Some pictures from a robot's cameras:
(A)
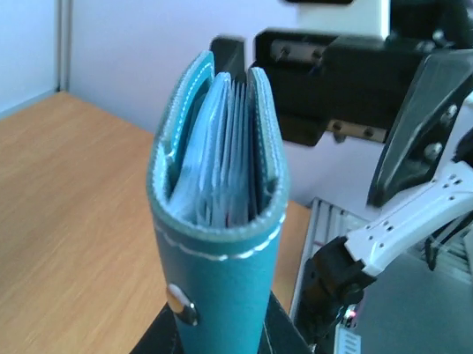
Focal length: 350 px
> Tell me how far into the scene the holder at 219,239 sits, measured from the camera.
I'd estimate 42 millimetres.
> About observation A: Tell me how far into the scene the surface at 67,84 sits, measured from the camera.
Depth: 897 millimetres.
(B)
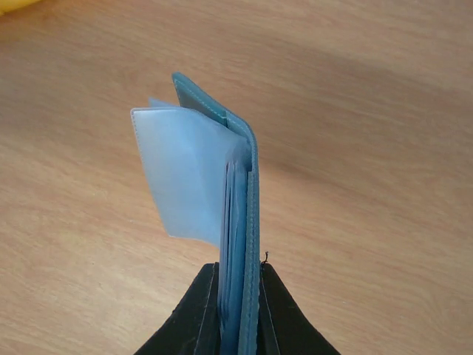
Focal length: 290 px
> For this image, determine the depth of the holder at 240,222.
76 millimetres, roughly.
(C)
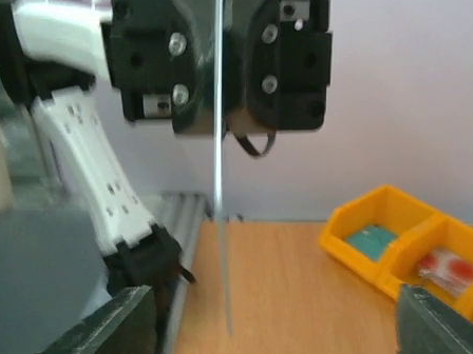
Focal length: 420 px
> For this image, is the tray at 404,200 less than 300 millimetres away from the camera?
nope
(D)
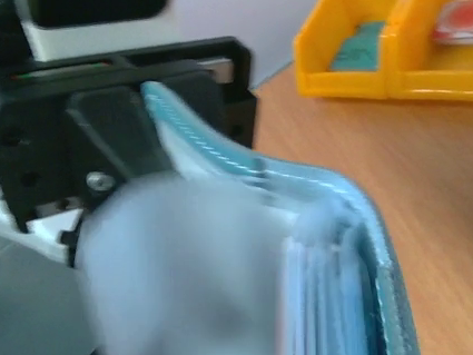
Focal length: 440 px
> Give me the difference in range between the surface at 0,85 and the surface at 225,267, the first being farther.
Approximately 51 millimetres.
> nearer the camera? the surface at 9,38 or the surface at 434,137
Closer: the surface at 9,38
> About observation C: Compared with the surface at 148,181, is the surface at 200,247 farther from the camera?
nope
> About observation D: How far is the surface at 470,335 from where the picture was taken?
It's roughly 327 millimetres from the lens.
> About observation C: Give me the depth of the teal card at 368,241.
That's 710 millimetres.
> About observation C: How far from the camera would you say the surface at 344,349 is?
Approximately 546 millimetres.
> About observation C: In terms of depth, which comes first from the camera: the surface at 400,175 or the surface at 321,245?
I'd say the surface at 321,245.
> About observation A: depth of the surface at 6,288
Depth: 460 millimetres.
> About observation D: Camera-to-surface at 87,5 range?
Depth: 131 millimetres.
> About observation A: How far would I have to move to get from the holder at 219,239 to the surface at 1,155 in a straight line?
About 749 millimetres, straight-line.
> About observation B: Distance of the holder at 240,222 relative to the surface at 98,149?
Best guess: 297 millimetres.
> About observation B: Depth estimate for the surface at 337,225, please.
Close to 302 millimetres.
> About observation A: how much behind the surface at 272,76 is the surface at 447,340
431 millimetres.
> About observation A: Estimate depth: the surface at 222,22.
It's about 713 millimetres away.
